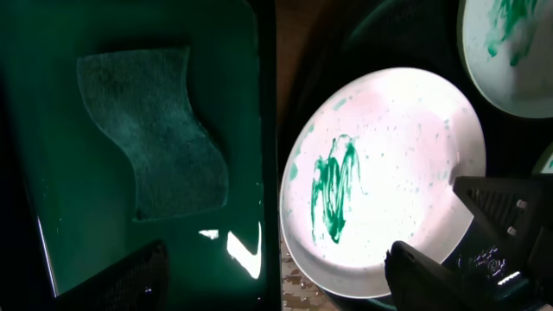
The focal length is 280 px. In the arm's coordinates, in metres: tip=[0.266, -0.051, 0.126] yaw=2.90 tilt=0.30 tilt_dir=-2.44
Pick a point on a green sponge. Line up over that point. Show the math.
Green sponge: at (152, 130)
Spot straight below the gripper: (246, 162)
Offset right in the picture ≈ -0.064 m
Offset up in the picture ≈ 0.031 m
Picture right, in the arm's axes = (cos(yaw), sin(yaw)) = (cos(2.90), sin(2.90)) = (-0.971, 0.239)
Picture up, in the arm's axes = (-sin(yaw), cos(yaw)) = (-0.239, -0.971)
Move = offset right × picture right + offset up × picture up = -0.064 × (-0.971, 0.239) + 0.031 × (-0.239, -0.971) = (0.055, -0.045) m
Target = tip + move = (0.266, -0.051) + (0.055, -0.045) = (0.321, -0.096) m
Distance to move = √(0.055² + (-0.045)²) = 0.071 m
Lined up before the move (within 0.02 m)? 0.071 ≥ 0.02, so no
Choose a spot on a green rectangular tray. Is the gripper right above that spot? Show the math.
Green rectangular tray: at (52, 130)
Spot straight below the gripper: (246, 162)
Offset right in the picture ≈ -0.139 m
Offset up in the picture ≈ 0.029 m
Picture right, in the arm's axes = (cos(yaw), sin(yaw)) = (cos(2.90), sin(2.90)) = (-0.971, 0.239)
Picture up, in the arm's axes = (-sin(yaw), cos(yaw)) = (-0.239, -0.971)
Move = offset right × picture right + offset up × picture up = -0.139 × (-0.971, 0.239) + 0.029 × (-0.239, -0.971) = (0.128, -0.061) m
Target = tip + move = (0.266, -0.051) + (0.128, -0.061) = (0.394, -0.112) m
Distance to move = √(0.128² + (-0.061)²) = 0.142 m
Lined up (within 0.02 m)? 0.142 ≥ 0.02, so no
